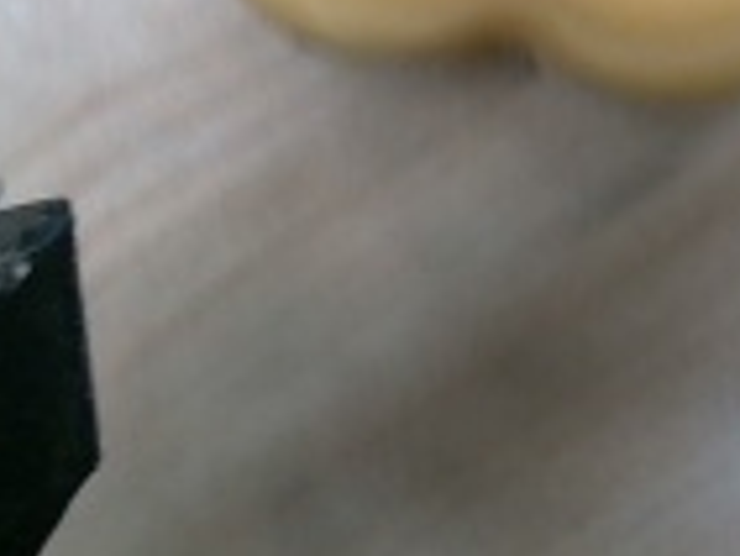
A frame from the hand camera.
1. Work out how far pixel (x=191, y=76) is from the camera's viewpoint. Give it in cm.
In camera coordinates, pixel (x=191, y=76) has a depth of 11.6 centimetres.
2. Can you tell how far pixel (x=13, y=233) is from the camera? Give it in cm.
From the viewpoint of this photo, pixel (x=13, y=233) is 8.7 centimetres away.
3. Need the camera-distance difference: pixel (x=317, y=102) minus pixel (x=695, y=13). Give it in cm.
Relative to the camera, pixel (x=317, y=102) is deeper than pixel (x=695, y=13) by 3.7 centimetres.
4. How much distance separates the camera from pixel (x=642, y=343)? Give it in cm.
The depth at pixel (x=642, y=343) is 11.6 centimetres.
5. Give me the range from the camera to pixel (x=537, y=196). Give it in cm.
The z-distance from the camera to pixel (x=537, y=196) is 11.4 centimetres.
6. Compute the depth of pixel (x=480, y=264) in camera coordinates. Give it in cm.
Along the camera's viewing axis, pixel (x=480, y=264) is 11.6 centimetres out.
7. Tell me the distance between pixel (x=317, y=102) and pixel (x=537, y=196). Give it in cm.
The distance from pixel (x=317, y=102) to pixel (x=537, y=196) is 2.4 centimetres.
